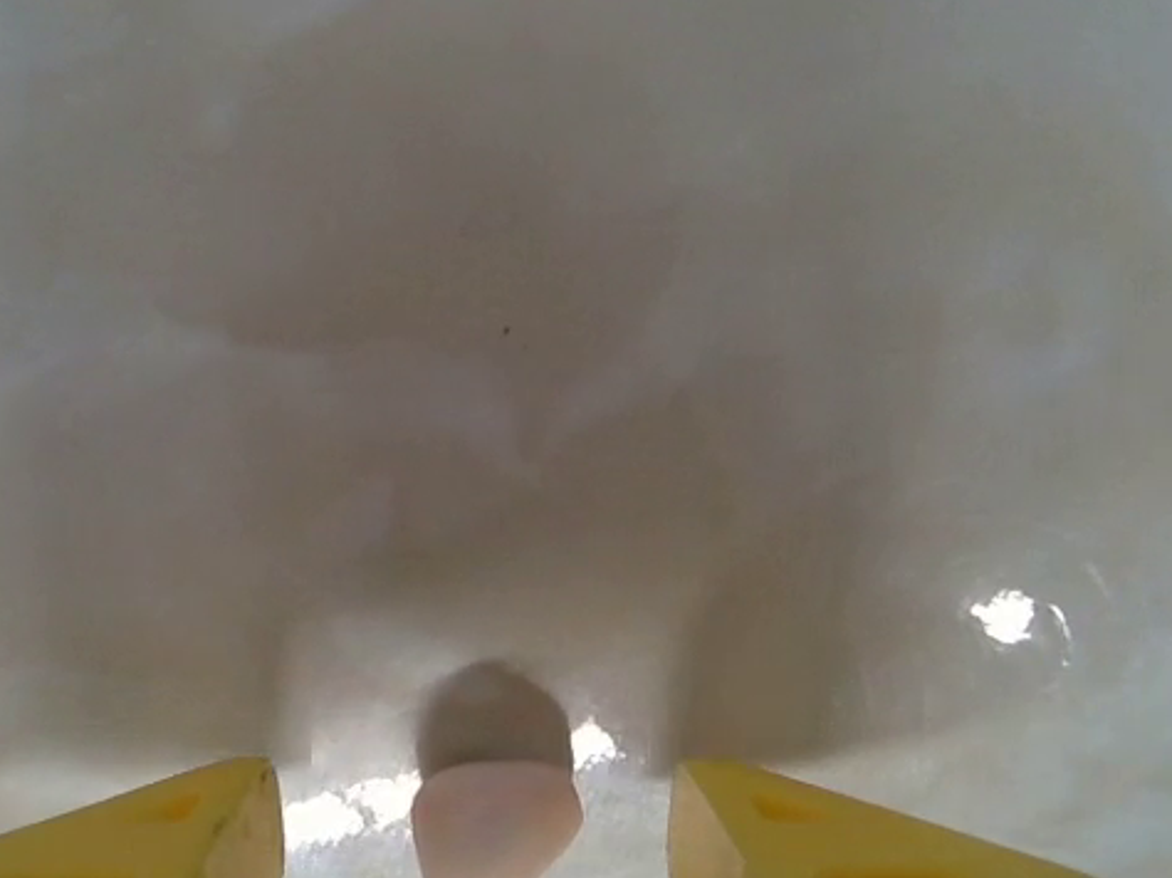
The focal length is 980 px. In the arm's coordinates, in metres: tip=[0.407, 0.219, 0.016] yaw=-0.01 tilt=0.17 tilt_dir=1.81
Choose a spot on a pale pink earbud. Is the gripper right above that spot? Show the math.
Pale pink earbud: pixel (490, 819)
Where the gripper would land: (477, 798)
Gap right in the image: about 0.002 m
Gap up in the image: about -0.002 m
Image right, in the arm's axes = (cos(yaw), sin(yaw)) = (cos(-0.01), sin(-0.01)) = (1.000, -0.010)
Image up, in the arm's axes = (-sin(yaw), cos(yaw)) = (0.010, 1.000)
Move = gap right * image right + gap up * image up = 0.002 * (1.000, -0.010) + (-0.002) * (0.010, 1.000) = (0.002, -0.002) m
Goal = tip + move = (0.407, 0.219) + (0.002, -0.002) = (0.409, 0.217) m
Distance to move = sqrt(0.002^2 + (-0.002)^2) = 0.003 m
Lined up (within 0.02 m)? 0.003 < 0.02, so yes
